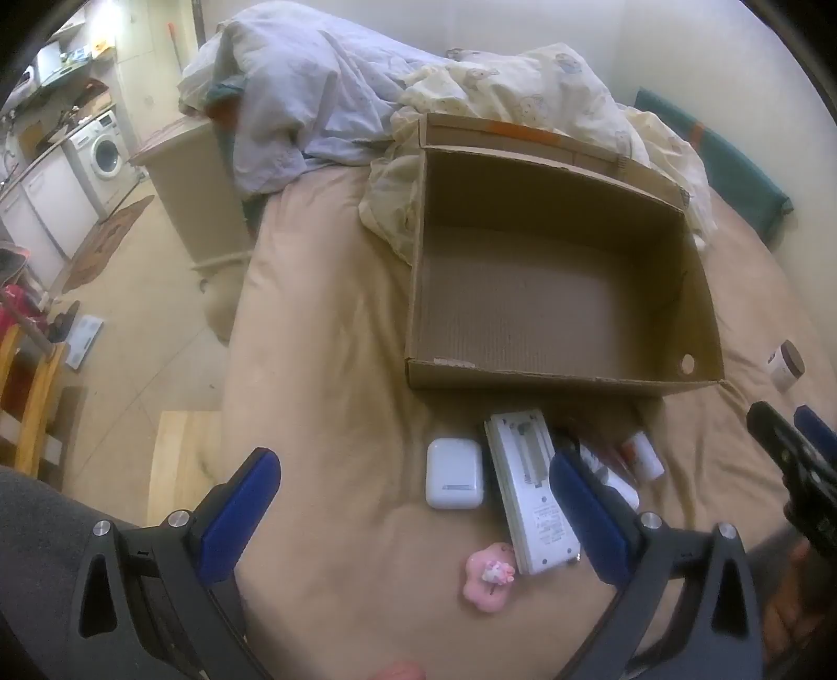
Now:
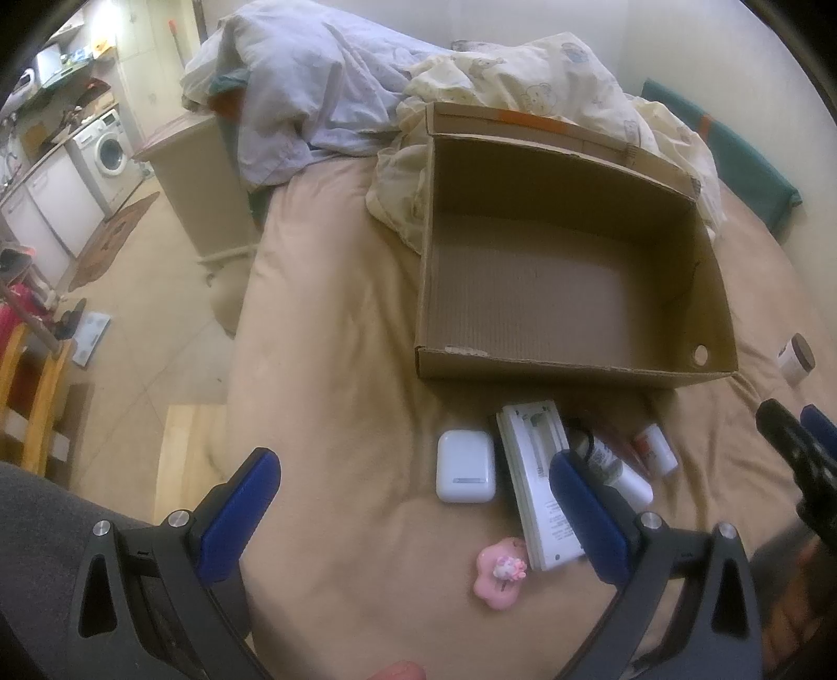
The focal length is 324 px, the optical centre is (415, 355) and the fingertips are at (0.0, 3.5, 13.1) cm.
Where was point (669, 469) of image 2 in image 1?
[656, 476]
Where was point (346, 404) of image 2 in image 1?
[339, 412]
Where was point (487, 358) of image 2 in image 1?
[474, 370]
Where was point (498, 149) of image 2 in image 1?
[489, 162]
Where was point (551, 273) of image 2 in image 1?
[540, 285]
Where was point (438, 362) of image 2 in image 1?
[427, 373]
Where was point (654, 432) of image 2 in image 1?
[640, 440]
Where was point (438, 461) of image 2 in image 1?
[428, 469]
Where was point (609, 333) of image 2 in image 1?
[597, 344]
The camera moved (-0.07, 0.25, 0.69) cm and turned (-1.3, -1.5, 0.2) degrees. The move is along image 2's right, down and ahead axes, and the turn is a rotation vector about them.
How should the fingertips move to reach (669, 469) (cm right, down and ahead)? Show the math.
Match in image 1: (656, 476)
Lens distortion: too large to triangulate
Depth ≈ 20.1 cm
Right of the camera ≈ 21.9 cm
Down from the camera ≈ 9.8 cm
From the fingertips = (right, down, depth) - fingertips = (21.9, 9.8, 20.1) - (0.0, 3.5, 13.1) = (21.9, 6.3, 7.0) cm
Between the fingers? no
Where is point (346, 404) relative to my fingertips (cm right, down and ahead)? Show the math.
Match in image 1: (339, 412)
Lens distortion: small
Corrected for the turn = (339, 412) rotated by (1.3, 1.5, -0.2) degrees = (348, 404)
Disparity in x = 348 - 346 = 2 px, too small to triangulate
Depth ≈ 25.6 cm
Right of the camera ≈ -5.6 cm
Down from the camera ≈ 4.0 cm
From the fingertips = (right, down, depth) - fingertips = (-5.6, 4.0, 25.6) - (0.0, 3.5, 13.1) = (-5.6, 0.5, 12.5) cm
Between the fingers? no
